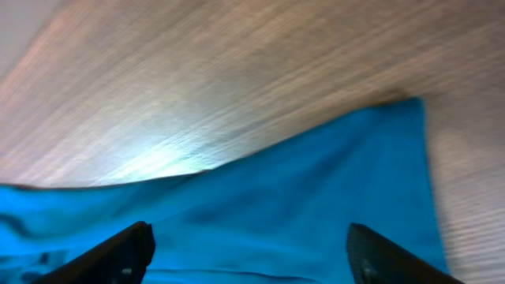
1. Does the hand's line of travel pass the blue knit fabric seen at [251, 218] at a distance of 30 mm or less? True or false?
False.
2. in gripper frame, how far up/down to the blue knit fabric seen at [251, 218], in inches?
3.3 down
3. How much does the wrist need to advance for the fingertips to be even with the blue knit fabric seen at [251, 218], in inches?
4.1
